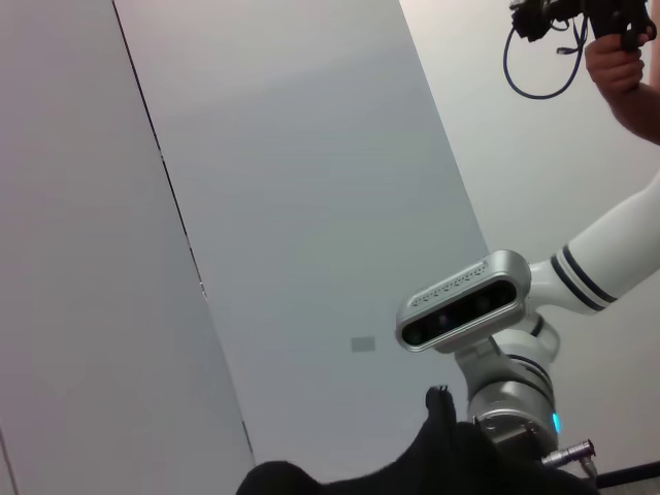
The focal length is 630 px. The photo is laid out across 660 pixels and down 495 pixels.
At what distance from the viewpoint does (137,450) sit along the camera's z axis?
0.666 meters

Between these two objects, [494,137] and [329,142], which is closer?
[329,142]

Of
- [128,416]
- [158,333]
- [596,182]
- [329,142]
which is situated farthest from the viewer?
[596,182]

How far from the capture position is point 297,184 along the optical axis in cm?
91.3

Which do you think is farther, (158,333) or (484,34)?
(484,34)

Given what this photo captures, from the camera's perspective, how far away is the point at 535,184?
2070 mm

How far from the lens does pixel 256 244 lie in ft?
3.010

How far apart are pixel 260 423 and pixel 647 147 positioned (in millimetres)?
1671

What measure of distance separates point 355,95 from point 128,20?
0.392 m

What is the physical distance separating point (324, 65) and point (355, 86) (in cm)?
5.7

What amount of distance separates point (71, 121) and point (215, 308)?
1.051ft

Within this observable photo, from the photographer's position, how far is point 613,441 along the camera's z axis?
7.265ft

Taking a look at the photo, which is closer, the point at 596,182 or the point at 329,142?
the point at 329,142

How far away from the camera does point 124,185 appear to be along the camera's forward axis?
2.740 feet

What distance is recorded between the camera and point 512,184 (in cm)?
208.5

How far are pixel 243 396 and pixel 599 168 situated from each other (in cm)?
158.1

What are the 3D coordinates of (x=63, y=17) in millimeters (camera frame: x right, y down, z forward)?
(-347, -313, 849)

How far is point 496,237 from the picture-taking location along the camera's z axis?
6.861 feet

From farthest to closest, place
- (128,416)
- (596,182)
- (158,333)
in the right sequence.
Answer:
1. (596,182)
2. (158,333)
3. (128,416)

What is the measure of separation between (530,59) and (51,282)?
1.871 metres

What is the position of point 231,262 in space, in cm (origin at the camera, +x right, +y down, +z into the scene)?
(-13.5, 1.8, 92.2)

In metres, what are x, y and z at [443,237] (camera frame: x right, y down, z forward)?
(0.167, -0.018, 0.866)

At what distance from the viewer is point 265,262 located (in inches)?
35.90
